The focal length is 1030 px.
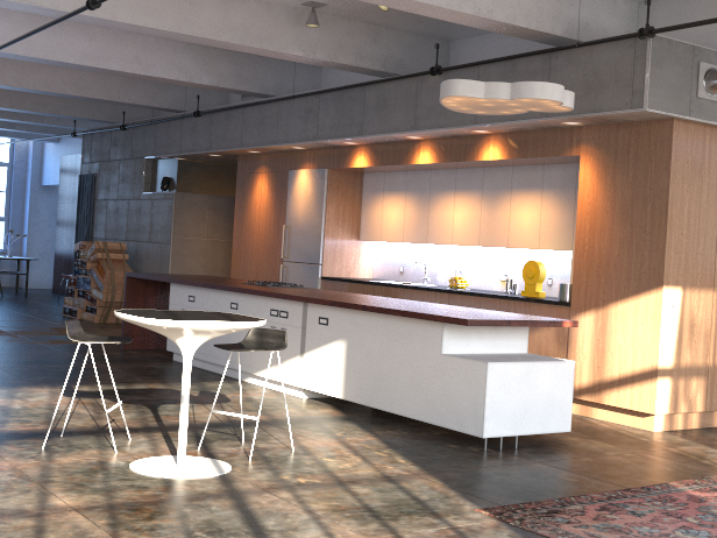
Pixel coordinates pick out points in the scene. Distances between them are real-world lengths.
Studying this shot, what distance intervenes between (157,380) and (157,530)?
539 centimetres

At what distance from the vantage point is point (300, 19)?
1111 cm

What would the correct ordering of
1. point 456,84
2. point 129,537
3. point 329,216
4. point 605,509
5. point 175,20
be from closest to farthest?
1. point 129,537
2. point 605,509
3. point 456,84
4. point 175,20
5. point 329,216

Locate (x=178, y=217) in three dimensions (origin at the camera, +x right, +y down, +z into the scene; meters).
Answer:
(-2.80, -0.81, 16.18)

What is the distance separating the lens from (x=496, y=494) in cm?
619

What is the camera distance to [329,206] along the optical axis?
13377mm

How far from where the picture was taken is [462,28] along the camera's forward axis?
11497 millimetres

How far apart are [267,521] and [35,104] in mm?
14417

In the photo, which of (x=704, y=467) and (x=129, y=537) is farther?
(x=704, y=467)

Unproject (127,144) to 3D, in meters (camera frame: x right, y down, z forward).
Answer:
(-3.96, -2.13, 17.83)

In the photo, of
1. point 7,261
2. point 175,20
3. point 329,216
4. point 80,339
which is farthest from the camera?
point 7,261

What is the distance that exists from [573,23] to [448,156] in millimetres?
2395

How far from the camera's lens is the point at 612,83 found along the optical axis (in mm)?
8689

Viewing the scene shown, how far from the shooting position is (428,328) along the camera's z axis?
8038mm

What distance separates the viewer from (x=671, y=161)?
344 inches

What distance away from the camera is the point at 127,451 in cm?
686

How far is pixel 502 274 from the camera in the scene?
1164 cm

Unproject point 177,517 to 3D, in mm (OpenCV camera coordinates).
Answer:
(-916, 1262, 5295)

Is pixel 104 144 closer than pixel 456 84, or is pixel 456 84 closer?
pixel 456 84

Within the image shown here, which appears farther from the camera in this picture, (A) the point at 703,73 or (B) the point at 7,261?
(B) the point at 7,261

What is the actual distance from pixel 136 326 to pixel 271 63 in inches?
159

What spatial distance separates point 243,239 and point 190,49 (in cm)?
299

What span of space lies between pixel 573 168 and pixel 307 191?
14.0 ft
